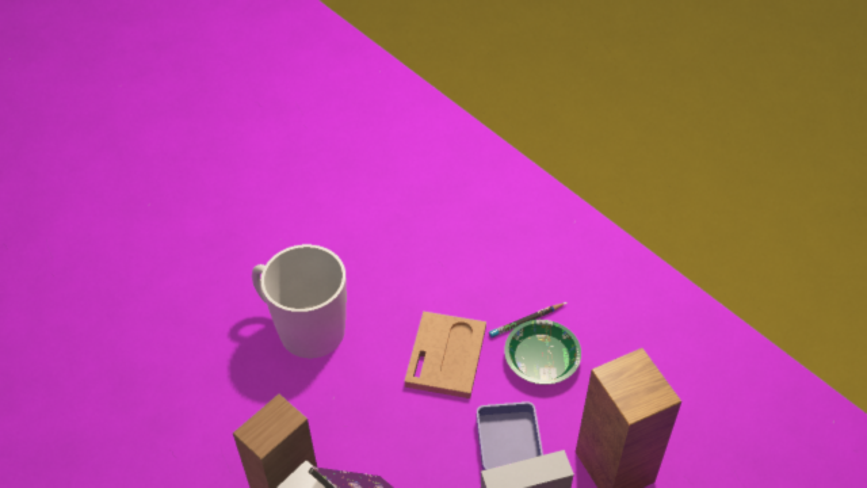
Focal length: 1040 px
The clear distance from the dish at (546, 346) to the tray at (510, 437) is 28 mm.
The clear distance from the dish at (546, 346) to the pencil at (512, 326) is 11 mm.
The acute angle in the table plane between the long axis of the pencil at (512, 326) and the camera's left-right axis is 26 deg.
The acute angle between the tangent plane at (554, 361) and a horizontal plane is 0 deg.
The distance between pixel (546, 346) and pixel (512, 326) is 46 mm.
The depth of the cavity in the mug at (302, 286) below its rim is 99 mm.
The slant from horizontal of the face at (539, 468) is 0 deg.
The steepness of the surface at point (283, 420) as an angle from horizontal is 0 deg.
